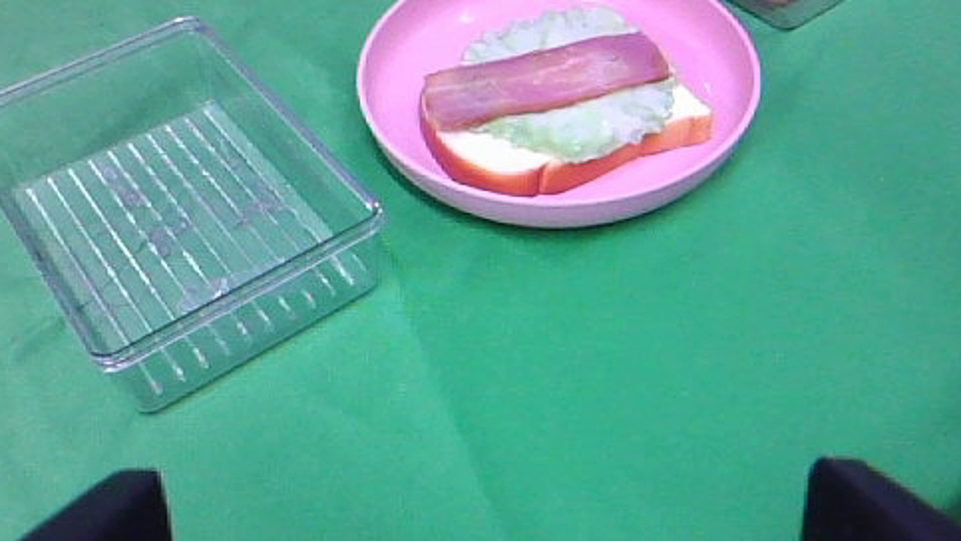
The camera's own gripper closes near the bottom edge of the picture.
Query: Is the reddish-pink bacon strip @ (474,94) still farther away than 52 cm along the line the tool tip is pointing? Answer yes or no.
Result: no
